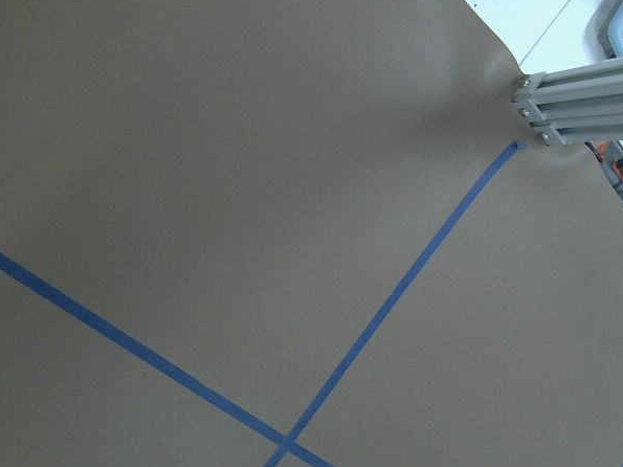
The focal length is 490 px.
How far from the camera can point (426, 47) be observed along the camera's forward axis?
419 mm

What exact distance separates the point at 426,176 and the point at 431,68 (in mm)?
94

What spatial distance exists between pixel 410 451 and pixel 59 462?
0.308m

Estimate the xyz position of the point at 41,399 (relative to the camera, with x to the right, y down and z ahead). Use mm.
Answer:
(-199, 123, 361)

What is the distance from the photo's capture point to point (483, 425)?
49.8 centimetres

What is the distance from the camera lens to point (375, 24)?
15.84 inches

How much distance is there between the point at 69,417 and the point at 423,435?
316 millimetres

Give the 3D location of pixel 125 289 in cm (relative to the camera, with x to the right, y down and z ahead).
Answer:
(-14.1, 4.2, 37.0)

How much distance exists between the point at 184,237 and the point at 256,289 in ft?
0.236

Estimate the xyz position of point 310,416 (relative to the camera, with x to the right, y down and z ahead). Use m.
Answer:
(-0.001, 0.162, 0.434)

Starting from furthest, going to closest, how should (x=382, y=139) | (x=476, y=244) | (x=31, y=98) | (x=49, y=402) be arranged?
(x=476, y=244) > (x=382, y=139) > (x=49, y=402) > (x=31, y=98)

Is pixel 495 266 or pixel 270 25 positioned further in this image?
pixel 495 266

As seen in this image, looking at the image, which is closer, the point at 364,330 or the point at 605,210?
the point at 364,330

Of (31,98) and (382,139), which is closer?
(31,98)

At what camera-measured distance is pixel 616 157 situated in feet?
1.979

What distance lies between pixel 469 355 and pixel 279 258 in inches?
8.74

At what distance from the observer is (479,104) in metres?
0.443

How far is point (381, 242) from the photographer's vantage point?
433mm

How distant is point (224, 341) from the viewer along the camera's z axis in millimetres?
400

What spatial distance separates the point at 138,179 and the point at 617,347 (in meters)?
0.533

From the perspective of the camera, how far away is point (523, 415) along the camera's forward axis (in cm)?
51.3

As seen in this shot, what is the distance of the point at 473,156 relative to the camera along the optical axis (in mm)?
449

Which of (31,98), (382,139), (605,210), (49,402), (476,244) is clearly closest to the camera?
(31,98)
